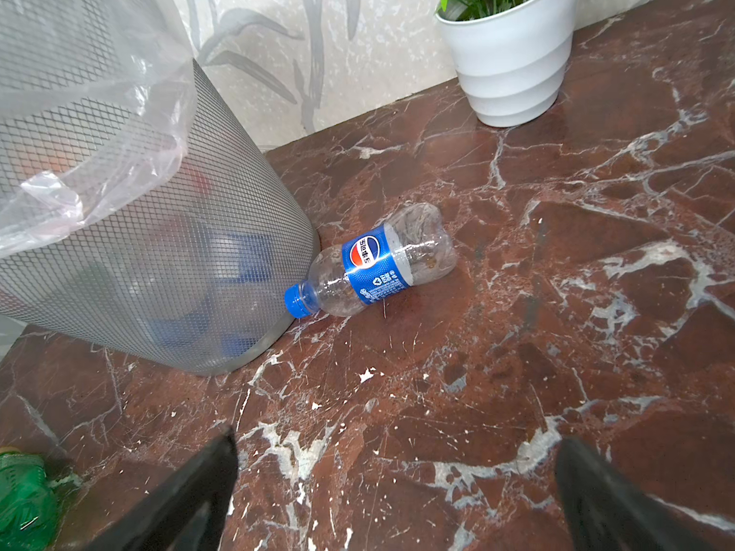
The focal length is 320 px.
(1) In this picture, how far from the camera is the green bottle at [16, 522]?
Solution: Approximately 291 mm
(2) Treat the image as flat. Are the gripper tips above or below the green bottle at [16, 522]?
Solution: Above
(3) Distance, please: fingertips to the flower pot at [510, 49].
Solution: Approximately 316 mm
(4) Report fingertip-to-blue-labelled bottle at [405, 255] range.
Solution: Approximately 172 mm
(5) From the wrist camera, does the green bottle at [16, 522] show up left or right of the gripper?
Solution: Left
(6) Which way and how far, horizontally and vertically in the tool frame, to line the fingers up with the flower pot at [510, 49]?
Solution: Right: 109 mm / up: 119 mm
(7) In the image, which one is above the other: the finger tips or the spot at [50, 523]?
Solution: The finger tips
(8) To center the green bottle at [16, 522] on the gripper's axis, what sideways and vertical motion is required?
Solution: Left: 338 mm / down: 237 mm
